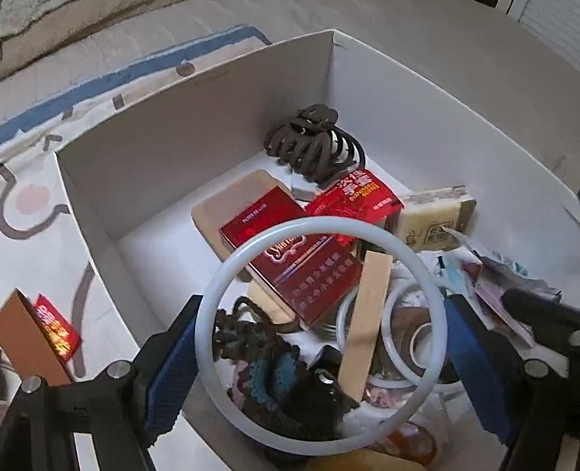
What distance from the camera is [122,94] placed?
358mm

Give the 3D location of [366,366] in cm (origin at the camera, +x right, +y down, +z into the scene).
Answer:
(4.7, 8.5, 20.3)

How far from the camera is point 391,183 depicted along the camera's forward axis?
0.33 m

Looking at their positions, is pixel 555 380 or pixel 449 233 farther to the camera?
pixel 449 233

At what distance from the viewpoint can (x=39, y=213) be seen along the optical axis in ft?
0.97

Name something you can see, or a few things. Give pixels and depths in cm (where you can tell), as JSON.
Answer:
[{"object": "patterned cloth", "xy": [24, 208]}, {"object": "wooden stick", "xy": [368, 323], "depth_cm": 20.9}, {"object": "white ring", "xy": [239, 263]}, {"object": "red packet", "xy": [58, 328], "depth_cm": 23.5}, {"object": "red carton", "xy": [294, 257], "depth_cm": 23.6}, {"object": "soap box", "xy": [431, 215], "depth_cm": 26.0}]

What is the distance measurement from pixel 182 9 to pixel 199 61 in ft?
1.02

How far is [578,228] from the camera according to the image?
19.5 centimetres

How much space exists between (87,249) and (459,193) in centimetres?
28.2

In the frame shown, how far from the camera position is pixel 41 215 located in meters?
0.30

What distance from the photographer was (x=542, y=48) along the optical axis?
614mm

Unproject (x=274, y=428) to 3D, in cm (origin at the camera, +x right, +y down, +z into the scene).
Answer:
(-1.2, 12.0, 18.7)

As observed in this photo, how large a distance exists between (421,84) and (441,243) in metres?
0.14

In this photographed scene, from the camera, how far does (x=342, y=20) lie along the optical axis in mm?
548

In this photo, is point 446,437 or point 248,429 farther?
point 446,437

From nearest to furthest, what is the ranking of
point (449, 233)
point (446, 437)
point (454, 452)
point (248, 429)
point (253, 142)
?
1. point (248, 429)
2. point (446, 437)
3. point (454, 452)
4. point (449, 233)
5. point (253, 142)

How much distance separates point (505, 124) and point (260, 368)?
0.49 metres

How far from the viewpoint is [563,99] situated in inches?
19.30
